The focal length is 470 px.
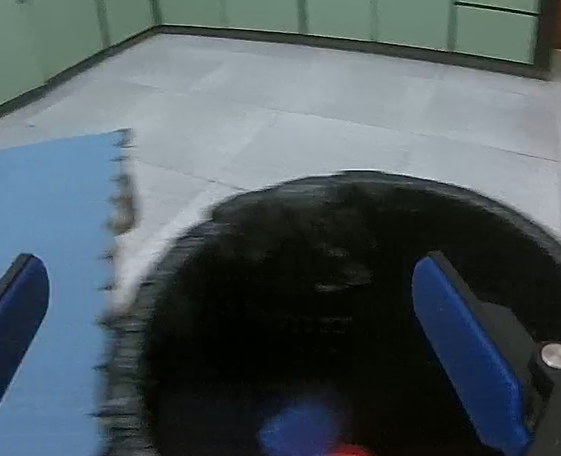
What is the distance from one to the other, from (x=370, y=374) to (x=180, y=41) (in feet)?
7.47

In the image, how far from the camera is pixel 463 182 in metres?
1.24

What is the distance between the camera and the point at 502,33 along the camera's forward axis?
1672 millimetres

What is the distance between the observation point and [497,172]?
1263 millimetres

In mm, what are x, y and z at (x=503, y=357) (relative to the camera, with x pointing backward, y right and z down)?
(-77, 41, 25)

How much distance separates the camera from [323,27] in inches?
79.84

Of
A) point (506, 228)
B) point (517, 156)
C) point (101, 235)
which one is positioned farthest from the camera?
point (517, 156)

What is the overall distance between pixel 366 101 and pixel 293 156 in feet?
1.45

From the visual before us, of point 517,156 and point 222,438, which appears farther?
point 517,156

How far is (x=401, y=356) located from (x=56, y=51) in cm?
206.5

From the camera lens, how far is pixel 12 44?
1646 mm

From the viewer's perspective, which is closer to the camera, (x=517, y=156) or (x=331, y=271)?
(x=331, y=271)

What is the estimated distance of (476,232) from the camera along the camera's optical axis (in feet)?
1.17

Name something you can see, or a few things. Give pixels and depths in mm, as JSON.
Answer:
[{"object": "black-lined trash bin", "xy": [384, 198], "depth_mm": 386}, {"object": "blue bag", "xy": [296, 431], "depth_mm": 452}, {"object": "grey tiled floor", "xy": [345, 99], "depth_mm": 1661}]

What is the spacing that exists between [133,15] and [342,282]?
2.33m

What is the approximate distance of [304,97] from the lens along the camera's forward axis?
5.563 ft

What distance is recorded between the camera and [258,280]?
0.39 meters

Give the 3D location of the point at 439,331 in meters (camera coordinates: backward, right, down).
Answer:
(-0.101, 0.036, 0.025)
